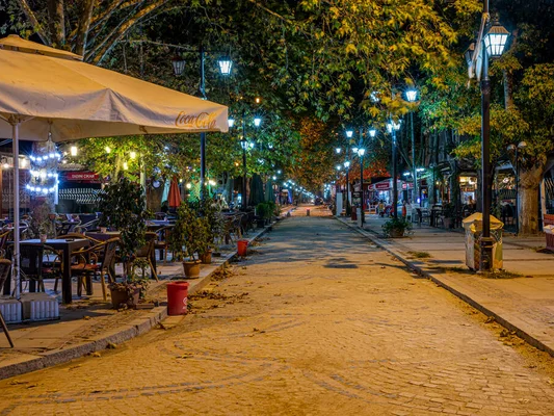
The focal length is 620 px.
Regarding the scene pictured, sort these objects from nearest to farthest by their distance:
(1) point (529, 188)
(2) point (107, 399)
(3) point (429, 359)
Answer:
1. (2) point (107, 399)
2. (3) point (429, 359)
3. (1) point (529, 188)

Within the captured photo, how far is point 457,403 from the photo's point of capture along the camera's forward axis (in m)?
5.19

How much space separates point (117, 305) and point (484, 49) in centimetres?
958

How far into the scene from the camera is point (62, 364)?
21.7 ft

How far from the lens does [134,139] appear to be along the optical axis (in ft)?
71.4

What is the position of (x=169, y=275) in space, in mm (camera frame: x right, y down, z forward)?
(-2361, 1479, 13652)

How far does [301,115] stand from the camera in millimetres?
41609

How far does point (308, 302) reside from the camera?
1052 centimetres

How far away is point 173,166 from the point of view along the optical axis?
27.5 m

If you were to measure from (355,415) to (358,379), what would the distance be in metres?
1.03

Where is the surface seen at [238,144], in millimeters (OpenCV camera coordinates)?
(-1898, -3156, 30523)

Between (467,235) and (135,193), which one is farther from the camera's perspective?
(467,235)

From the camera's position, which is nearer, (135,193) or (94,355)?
(94,355)

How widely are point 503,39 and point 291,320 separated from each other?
8144 mm

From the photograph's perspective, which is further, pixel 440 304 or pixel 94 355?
pixel 440 304

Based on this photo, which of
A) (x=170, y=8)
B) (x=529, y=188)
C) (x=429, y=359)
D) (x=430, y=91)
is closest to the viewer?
(x=429, y=359)

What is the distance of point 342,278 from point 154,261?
13.8 feet

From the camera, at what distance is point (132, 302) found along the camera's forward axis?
30.6 feet

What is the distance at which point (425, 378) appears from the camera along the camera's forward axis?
5.93m

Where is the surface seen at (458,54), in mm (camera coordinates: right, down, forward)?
(6854, -5777, 23208)

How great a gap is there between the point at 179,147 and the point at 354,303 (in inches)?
627

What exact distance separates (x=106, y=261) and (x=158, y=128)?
7.61 ft

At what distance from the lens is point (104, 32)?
18605mm
